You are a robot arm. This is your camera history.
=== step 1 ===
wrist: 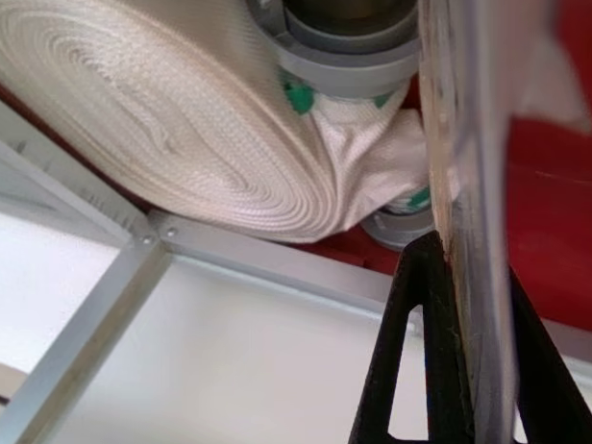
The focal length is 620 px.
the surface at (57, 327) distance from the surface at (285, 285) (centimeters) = 25.5
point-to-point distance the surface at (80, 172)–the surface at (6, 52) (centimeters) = 11.5
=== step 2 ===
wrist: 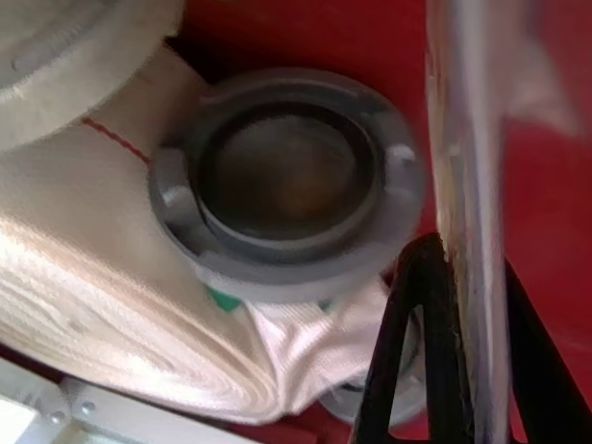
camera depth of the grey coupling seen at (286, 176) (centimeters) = 26.4
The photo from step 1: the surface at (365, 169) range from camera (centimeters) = 44.4
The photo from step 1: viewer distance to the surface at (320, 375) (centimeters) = 47.2
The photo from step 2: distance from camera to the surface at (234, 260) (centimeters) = 23.7
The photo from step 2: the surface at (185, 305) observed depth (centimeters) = 28.3
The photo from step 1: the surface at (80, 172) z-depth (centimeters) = 48.8
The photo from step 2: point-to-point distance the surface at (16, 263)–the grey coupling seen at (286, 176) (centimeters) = 11.7
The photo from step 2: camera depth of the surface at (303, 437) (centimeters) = 44.6
